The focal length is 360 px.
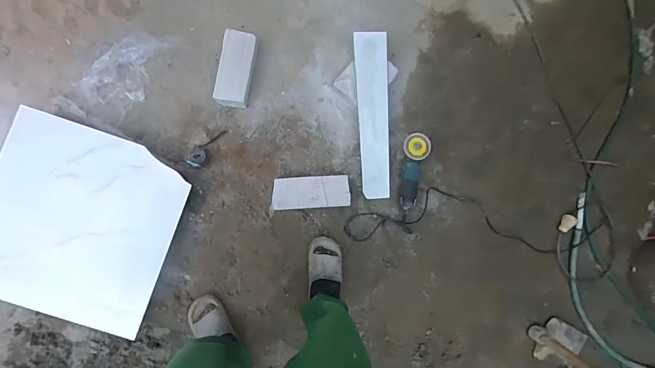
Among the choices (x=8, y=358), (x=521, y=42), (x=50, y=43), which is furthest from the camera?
(x=521, y=42)

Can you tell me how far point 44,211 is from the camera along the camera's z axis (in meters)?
1.208

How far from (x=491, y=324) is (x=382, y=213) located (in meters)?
0.608

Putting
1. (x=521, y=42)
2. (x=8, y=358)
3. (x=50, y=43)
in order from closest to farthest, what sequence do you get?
(x=8, y=358) → (x=50, y=43) → (x=521, y=42)

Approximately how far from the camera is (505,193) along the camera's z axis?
1456mm

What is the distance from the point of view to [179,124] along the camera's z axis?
135.1 cm

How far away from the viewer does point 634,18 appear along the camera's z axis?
5.345ft

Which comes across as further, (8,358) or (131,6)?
(131,6)

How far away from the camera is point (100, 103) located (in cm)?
132.8

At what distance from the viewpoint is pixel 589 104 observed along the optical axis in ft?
5.021

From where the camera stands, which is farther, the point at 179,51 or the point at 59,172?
the point at 179,51

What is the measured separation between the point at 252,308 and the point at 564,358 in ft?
3.996

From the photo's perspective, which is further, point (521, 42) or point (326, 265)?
point (521, 42)

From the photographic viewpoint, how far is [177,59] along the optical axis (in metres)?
1.395

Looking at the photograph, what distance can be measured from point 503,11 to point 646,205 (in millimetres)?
1058

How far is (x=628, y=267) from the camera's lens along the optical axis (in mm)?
1526

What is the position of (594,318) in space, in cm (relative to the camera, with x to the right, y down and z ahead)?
(115.5, 58.1, 154.0)

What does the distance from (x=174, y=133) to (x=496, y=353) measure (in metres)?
1.514

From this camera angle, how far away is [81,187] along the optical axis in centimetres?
121.8

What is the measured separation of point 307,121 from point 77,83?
2.829 feet

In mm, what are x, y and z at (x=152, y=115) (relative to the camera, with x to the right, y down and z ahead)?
(-664, -261, 1348)

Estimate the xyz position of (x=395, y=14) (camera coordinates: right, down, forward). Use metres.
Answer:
(0.278, -0.697, 1.463)

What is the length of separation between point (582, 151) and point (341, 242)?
1.101 m
